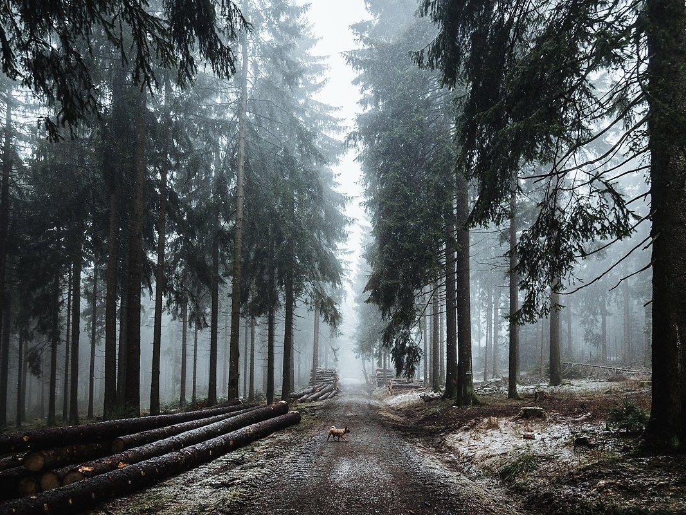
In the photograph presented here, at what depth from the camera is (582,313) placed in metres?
38.2

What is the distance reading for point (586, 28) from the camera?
601 centimetres

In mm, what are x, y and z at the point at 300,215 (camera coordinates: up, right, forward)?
(1941, -1995, 16492)

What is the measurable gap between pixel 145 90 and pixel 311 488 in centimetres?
1378

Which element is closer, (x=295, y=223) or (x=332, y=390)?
(x=295, y=223)

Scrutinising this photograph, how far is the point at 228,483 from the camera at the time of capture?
5414 millimetres

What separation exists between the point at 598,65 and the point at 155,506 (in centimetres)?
911

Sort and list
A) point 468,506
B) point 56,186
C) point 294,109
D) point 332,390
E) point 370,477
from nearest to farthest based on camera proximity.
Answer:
1. point 468,506
2. point 370,477
3. point 56,186
4. point 294,109
5. point 332,390

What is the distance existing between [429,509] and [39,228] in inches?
713

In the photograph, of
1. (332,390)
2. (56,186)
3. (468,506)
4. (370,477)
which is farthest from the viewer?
(332,390)

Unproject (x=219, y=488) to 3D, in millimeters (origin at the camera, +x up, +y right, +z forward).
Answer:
(-3442, -1850, 5252)

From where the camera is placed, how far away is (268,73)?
67.0ft

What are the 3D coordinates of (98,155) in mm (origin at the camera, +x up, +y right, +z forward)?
(3705, -8877, 12612)

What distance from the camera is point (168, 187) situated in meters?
14.8

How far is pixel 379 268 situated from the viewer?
51.3 feet

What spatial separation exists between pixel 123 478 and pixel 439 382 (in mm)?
20147

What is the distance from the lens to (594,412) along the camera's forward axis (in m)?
8.01

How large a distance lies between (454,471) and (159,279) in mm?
13073

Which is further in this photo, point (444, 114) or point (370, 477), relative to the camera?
point (444, 114)

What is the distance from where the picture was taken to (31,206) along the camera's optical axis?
50.8 feet

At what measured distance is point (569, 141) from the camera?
17.7 feet

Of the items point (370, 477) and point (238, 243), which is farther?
point (238, 243)

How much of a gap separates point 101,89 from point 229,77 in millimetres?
10324
